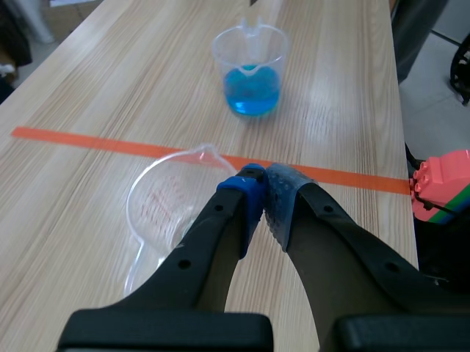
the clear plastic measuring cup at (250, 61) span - 11 centimetres
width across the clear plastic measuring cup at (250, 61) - 8 centimetres
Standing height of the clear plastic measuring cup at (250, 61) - 9 centimetres
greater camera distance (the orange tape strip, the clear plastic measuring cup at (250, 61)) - the clear plastic measuring cup
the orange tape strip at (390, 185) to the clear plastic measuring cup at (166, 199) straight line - 25 centimetres
